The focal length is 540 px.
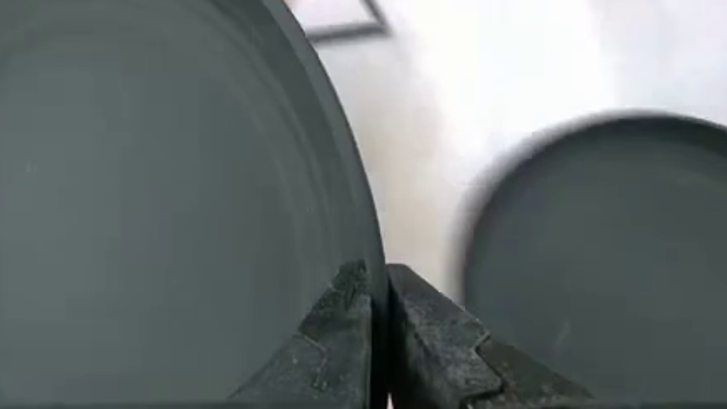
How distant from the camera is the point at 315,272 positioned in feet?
0.418

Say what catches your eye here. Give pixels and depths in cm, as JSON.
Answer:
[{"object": "lifted dark grey plate", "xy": [65, 157], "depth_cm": 14.1}]

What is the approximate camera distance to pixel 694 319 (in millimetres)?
306

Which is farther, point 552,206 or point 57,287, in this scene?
point 552,206

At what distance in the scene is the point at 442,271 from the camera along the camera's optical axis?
375mm

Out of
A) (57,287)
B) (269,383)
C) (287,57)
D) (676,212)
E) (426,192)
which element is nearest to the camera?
(269,383)

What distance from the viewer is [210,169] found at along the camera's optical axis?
0.132 metres

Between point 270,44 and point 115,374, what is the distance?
96 mm

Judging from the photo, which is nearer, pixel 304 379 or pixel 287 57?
pixel 304 379

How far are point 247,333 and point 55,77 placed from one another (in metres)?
0.085

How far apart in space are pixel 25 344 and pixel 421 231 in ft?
0.914

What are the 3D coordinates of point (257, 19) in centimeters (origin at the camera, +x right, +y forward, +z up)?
(-2.4, 12.2, 4.2)

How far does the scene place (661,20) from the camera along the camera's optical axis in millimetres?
361

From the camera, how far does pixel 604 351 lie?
32.0cm

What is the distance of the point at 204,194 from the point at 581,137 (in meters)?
0.275

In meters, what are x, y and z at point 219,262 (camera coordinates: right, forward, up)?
(-0.036, 0.133, -0.015)

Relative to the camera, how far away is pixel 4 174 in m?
0.147

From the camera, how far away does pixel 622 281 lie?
0.327m
